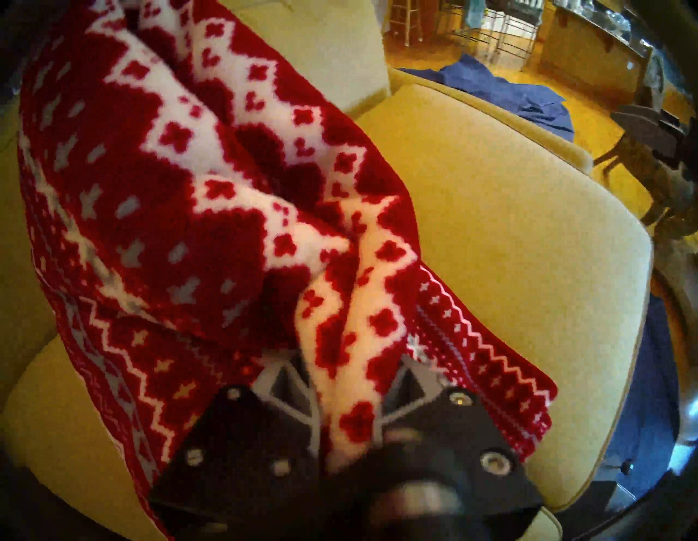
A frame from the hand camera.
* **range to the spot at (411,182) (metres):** 0.4
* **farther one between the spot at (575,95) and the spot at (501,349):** spot at (575,95)
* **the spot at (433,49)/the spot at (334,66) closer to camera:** spot at (334,66)
